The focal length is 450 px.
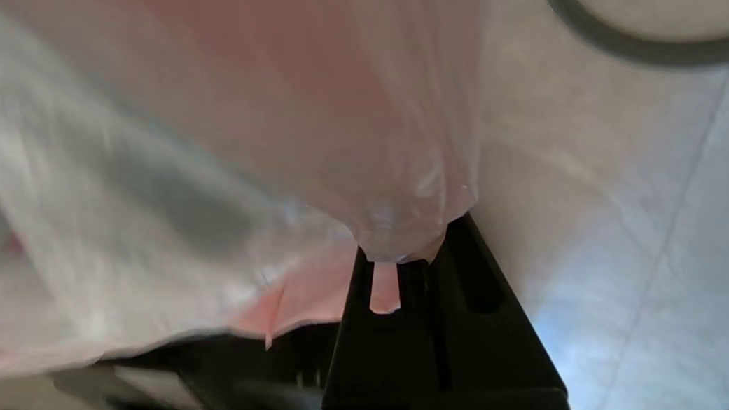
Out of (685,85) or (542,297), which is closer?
(685,85)

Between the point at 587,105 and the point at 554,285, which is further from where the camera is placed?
the point at 554,285

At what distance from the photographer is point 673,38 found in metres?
0.323

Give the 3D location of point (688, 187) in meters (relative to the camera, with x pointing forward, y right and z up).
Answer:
(0.430, 0.317, 0.017)

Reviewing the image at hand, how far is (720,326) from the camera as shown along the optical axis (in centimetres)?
61.1

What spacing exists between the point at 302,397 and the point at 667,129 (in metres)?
0.376

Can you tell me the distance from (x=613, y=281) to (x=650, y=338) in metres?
0.179

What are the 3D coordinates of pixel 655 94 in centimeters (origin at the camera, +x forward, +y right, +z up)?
(36.1, 24.0, 9.1)

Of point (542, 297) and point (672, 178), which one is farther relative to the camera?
point (542, 297)

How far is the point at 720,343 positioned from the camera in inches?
25.45

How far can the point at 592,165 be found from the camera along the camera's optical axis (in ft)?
1.417

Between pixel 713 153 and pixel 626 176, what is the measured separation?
73 millimetres

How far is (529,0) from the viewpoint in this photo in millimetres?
321

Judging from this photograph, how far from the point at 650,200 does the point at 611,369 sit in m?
0.450

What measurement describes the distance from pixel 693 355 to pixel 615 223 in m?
0.374

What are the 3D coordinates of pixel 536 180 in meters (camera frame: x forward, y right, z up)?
(0.460, 0.178, 0.025)

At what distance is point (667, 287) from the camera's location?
22.13 inches

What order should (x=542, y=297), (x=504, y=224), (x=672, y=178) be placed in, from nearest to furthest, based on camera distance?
(x=672, y=178) → (x=504, y=224) → (x=542, y=297)

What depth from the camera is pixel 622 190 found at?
44.9 centimetres

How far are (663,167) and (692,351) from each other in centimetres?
42.5

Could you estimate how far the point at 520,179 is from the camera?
1.524ft

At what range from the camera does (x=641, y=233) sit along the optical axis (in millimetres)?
495

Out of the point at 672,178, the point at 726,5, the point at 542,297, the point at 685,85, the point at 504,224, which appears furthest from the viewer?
the point at 542,297
